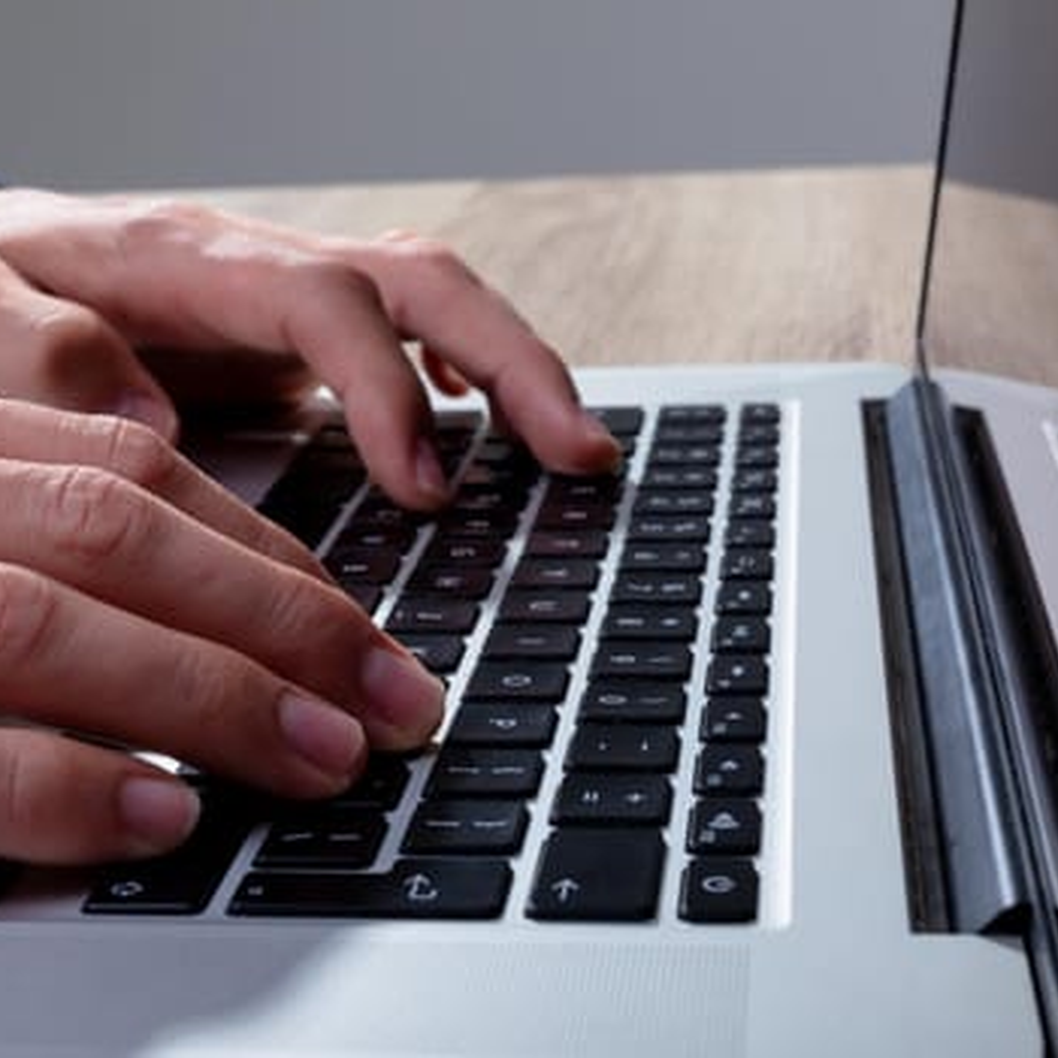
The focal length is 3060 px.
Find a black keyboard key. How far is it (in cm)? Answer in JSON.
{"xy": [382, 893], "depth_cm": 36.9}
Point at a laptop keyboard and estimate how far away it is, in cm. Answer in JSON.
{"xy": [536, 696], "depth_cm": 42.4}
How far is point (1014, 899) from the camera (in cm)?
35.2
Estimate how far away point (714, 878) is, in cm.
36.6
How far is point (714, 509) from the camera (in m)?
0.513
